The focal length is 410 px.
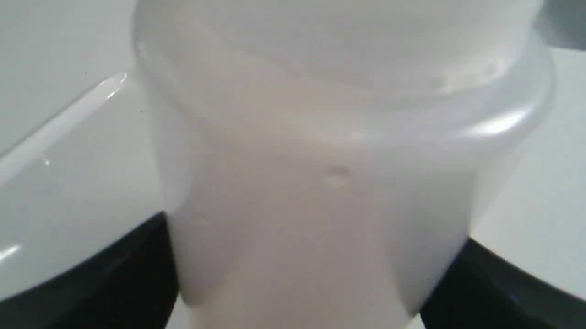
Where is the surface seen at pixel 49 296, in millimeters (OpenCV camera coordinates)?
(-42, 25, 71)

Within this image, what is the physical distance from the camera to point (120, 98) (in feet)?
1.346

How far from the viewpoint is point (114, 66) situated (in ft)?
1.500

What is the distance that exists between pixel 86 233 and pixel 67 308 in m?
0.250

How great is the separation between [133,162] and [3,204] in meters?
0.096

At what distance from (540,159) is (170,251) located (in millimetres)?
334

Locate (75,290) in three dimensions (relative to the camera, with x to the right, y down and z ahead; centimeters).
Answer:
(-3.9, 2.4, 7.4)

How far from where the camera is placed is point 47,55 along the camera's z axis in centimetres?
47.8

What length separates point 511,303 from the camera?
0.071 meters

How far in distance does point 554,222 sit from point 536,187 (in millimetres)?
35

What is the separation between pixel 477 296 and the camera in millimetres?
82

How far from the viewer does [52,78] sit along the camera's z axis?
0.440m

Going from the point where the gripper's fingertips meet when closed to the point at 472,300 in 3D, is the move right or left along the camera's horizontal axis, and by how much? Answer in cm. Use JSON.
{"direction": "right", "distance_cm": 3.5}

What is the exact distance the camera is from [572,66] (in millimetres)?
453

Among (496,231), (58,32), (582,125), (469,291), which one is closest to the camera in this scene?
(469,291)

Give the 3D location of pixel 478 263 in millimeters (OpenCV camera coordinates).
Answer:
(39, 23, 86)

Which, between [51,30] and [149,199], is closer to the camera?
[149,199]

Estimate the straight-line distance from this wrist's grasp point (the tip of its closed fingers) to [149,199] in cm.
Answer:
22.0

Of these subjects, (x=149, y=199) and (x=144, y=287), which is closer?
(x=144, y=287)

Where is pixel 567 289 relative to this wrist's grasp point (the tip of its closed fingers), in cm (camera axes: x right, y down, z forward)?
(16.8, 5.7, 13.4)

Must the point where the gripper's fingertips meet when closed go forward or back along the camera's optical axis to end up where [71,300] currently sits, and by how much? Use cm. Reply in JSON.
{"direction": "back", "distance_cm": 5.1}

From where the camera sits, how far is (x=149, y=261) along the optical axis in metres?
0.096

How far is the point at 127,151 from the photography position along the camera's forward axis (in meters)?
0.352

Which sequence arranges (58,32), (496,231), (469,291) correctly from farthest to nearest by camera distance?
(58,32), (496,231), (469,291)

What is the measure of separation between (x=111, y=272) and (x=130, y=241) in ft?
0.049
